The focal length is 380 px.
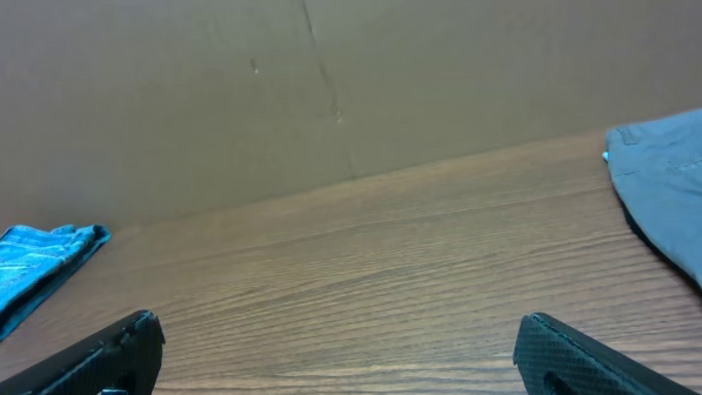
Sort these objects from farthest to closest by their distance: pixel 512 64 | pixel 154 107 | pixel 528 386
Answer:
pixel 154 107, pixel 512 64, pixel 528 386

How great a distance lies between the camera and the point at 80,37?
57.0 centimetres

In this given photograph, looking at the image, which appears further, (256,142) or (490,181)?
(256,142)

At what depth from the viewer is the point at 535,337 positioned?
3.49 inches

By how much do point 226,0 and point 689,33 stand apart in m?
0.625

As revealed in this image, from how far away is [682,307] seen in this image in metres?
0.281

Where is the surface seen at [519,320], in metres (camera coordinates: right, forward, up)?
(0.135, 0.309, -0.098)

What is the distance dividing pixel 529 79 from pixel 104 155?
2.363ft

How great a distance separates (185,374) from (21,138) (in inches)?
23.87

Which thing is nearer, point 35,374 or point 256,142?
point 35,374

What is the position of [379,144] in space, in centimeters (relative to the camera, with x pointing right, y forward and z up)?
(4.5, 62.0, 8.7)

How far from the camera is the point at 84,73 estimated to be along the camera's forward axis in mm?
598

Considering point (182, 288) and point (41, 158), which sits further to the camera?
point (41, 158)

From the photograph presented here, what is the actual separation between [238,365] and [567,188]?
40.8cm

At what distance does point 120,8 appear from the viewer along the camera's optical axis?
54.6cm

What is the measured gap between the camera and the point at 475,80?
1.834ft

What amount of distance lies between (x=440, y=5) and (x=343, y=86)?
17.3 cm

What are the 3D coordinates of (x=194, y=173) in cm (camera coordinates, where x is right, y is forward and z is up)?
(-28.0, 67.4, 4.3)

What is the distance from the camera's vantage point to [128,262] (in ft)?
2.001

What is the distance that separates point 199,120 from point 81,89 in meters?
0.203

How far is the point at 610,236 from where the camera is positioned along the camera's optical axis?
36.4 cm

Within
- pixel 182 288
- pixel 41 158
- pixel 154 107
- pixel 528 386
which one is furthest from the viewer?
pixel 41 158

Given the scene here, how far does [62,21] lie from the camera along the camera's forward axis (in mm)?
561
